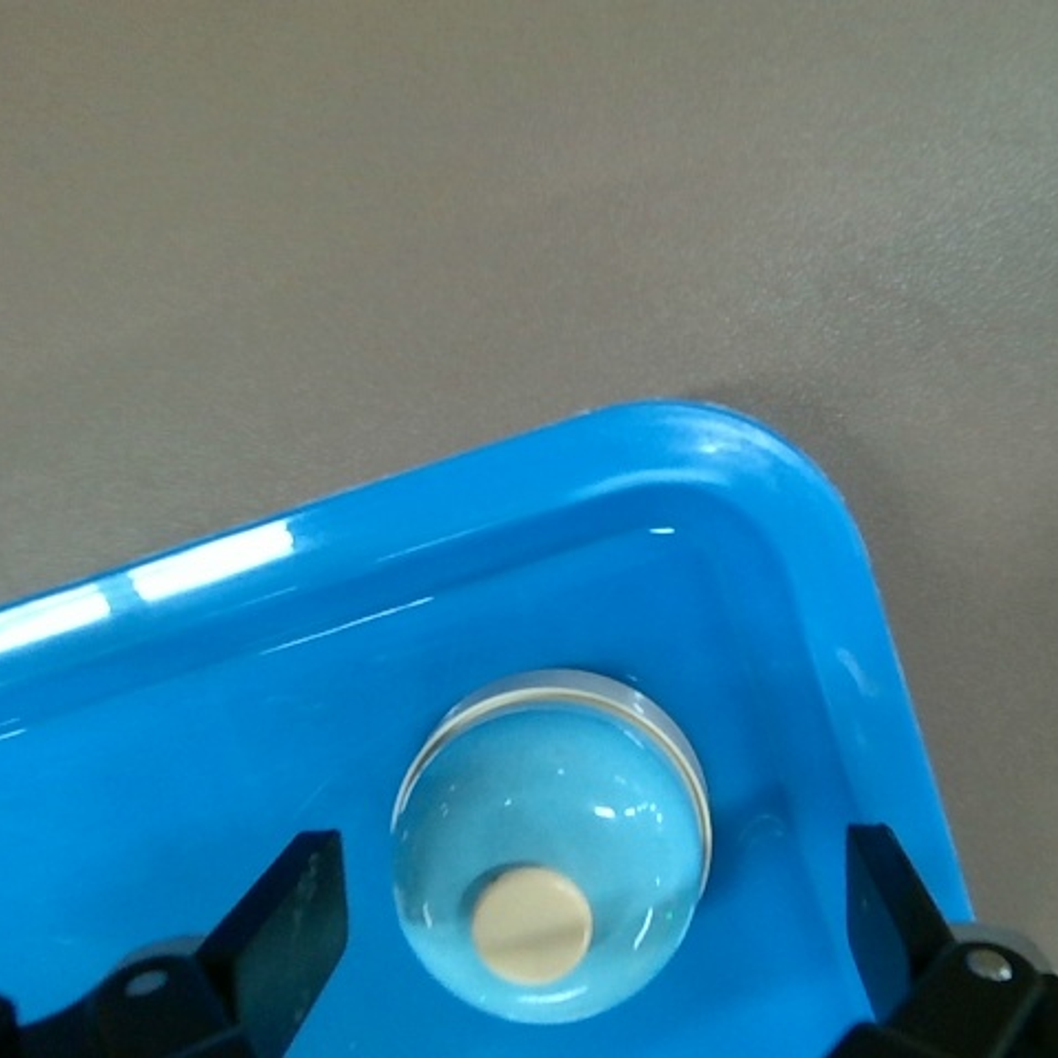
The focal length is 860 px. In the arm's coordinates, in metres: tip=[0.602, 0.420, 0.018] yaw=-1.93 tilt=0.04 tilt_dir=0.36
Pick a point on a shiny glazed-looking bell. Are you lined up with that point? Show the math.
Shiny glazed-looking bell: pixel (549, 840)
Where the gripper would land: (594, 843)
Gap right in the image ≈ -0.007 m
Gap up in the image ≈ 0.009 m
Image right, in the arm's axes = (cos(yaw), sin(yaw)) = (cos(-1.93), sin(-1.93)) = (-0.352, -0.936)
Image up, in the arm's axes = (-sin(yaw), cos(yaw)) = (0.936, -0.352)
Move = gap right × image right + gap up × image up = -0.007 × (-0.352, -0.936) + 0.009 × (0.936, -0.352) = (0.011, 0.003) m
New position = tip + move = (0.602, 0.420) + (0.011, 0.003) = (0.613, 0.423) m
Length of the move = √(0.011² + 0.003²) = 0.011 m
Lined up (within 0.02 m)? 0.011 < 0.02, so yes
